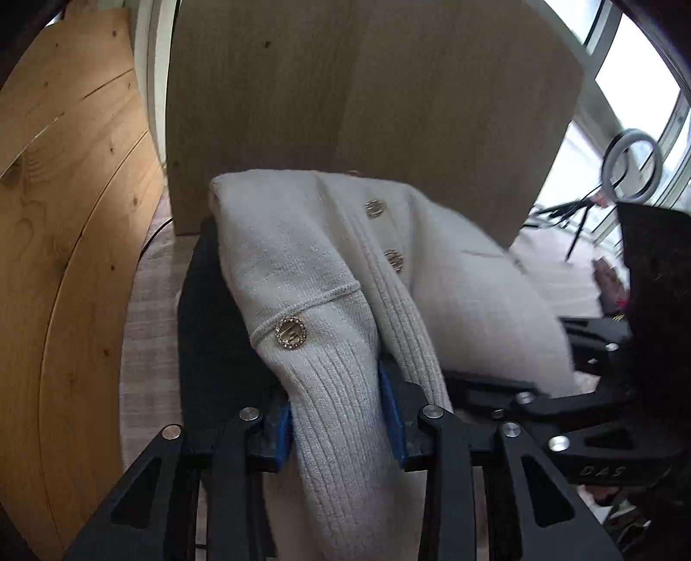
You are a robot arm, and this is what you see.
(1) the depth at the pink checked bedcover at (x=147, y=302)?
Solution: 19.6 cm
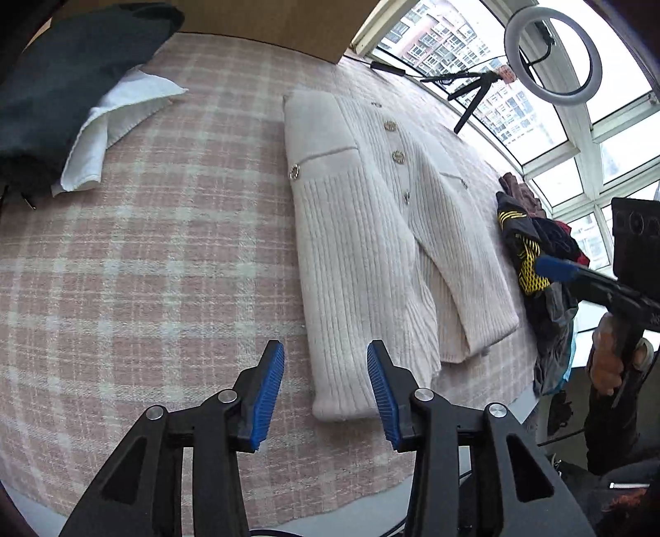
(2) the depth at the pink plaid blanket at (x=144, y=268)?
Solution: 11.2 cm
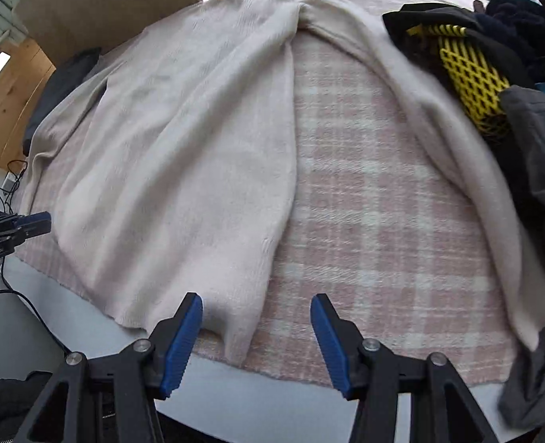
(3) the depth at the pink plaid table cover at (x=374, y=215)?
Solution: 16.4 cm
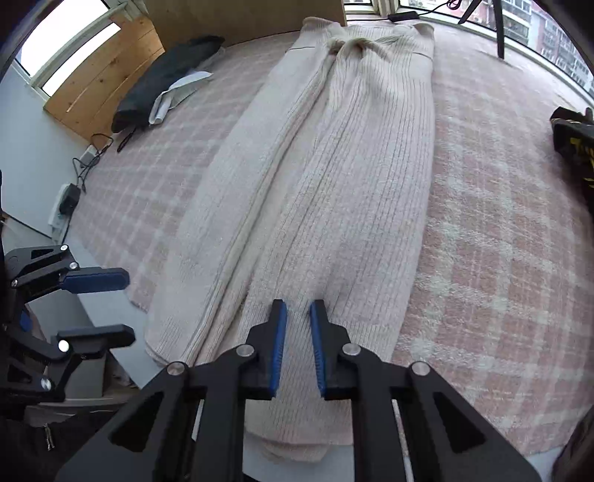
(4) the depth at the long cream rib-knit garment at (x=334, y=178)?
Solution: 14.5 cm
